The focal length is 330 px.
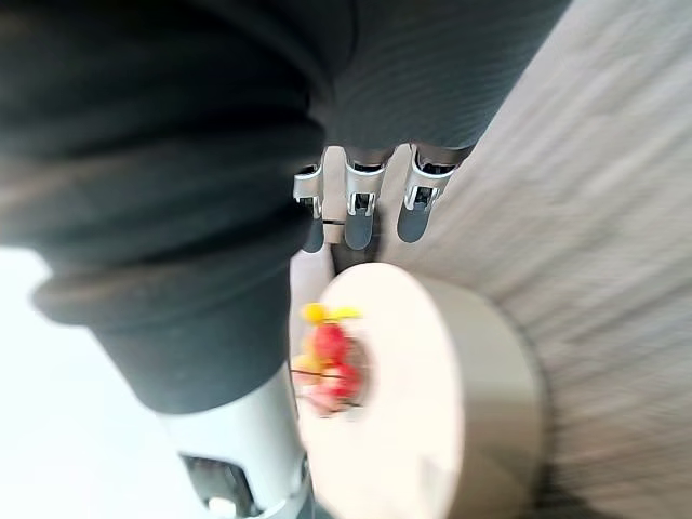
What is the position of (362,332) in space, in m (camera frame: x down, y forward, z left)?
(0.133, 0.735, -0.056)

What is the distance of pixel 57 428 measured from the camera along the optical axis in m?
0.744

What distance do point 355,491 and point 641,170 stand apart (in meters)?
0.763

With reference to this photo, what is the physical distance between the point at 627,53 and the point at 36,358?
140.8 centimetres

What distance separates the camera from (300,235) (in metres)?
0.056

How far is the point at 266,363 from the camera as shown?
6.2cm

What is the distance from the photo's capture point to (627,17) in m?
0.579

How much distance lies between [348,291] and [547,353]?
439 mm

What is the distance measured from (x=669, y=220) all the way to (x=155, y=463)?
1.114 meters

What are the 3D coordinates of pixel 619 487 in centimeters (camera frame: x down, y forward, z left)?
(31.6, 47.7, -41.5)

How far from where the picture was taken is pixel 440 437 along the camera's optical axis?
48.6 cm

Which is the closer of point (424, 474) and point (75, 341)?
point (424, 474)

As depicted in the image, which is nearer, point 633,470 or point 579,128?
point 633,470

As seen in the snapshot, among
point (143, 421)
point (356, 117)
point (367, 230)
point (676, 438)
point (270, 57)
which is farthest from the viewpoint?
point (143, 421)

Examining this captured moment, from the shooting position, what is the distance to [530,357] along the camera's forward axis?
0.621 m

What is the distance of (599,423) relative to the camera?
514 millimetres

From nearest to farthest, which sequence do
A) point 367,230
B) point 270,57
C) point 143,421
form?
point 270,57 → point 367,230 → point 143,421

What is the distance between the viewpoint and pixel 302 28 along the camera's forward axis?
45 mm

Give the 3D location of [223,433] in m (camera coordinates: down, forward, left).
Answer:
(0.031, 0.063, 0.022)

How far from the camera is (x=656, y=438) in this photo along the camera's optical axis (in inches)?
17.68

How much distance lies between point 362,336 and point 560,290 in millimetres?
391

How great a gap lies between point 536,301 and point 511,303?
0.172ft

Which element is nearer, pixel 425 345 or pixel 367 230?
pixel 367 230
